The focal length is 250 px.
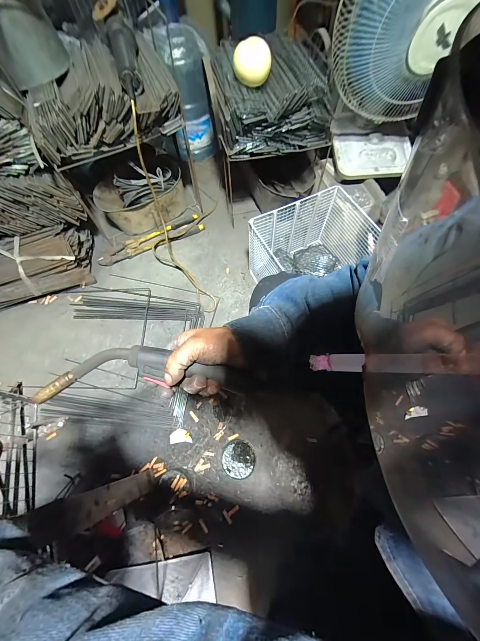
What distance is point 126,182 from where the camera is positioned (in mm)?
845

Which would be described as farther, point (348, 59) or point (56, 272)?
point (56, 272)

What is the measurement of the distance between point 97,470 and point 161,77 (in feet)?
3.562

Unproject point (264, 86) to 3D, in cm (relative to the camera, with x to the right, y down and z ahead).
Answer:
(6.7, -62.5, 67.8)

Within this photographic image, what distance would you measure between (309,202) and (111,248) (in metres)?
0.742

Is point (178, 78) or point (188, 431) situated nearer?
point (188, 431)

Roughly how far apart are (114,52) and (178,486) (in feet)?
3.723

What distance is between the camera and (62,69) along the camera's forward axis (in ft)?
2.210

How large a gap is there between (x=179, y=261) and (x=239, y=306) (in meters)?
0.291

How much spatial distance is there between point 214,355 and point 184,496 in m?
0.580

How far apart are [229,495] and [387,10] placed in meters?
1.123

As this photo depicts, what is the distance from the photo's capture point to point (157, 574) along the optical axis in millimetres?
572

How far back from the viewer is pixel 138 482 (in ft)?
1.919

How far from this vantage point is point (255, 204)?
3.440 feet

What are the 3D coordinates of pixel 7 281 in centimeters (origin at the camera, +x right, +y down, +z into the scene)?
(-74.0, -12.4, 80.6)

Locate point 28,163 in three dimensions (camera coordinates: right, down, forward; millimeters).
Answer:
(-592, -438, 708)

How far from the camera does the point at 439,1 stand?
1.524ft

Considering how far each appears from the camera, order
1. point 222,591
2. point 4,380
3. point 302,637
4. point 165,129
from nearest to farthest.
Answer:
point 302,637, point 222,591, point 165,129, point 4,380

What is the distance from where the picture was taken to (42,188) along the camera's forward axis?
0.733 meters

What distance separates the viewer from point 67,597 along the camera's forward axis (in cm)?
13.9

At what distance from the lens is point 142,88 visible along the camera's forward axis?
0.637m

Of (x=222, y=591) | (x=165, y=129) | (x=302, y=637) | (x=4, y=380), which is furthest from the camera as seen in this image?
(x=4, y=380)
